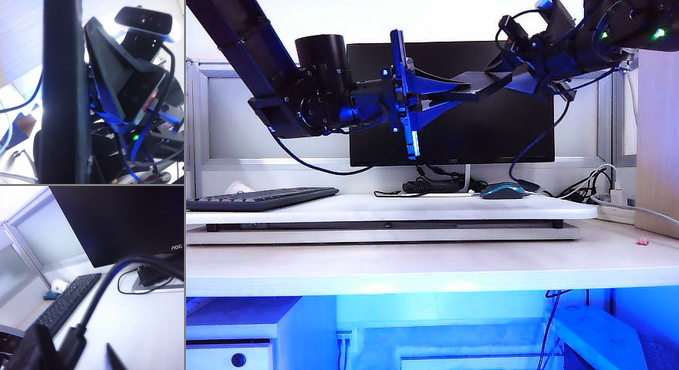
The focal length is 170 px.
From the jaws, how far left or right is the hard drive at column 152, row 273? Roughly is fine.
The lateral move that lines the hand up with the hard drive at column 152, row 273 is 18 centimeters to the right.
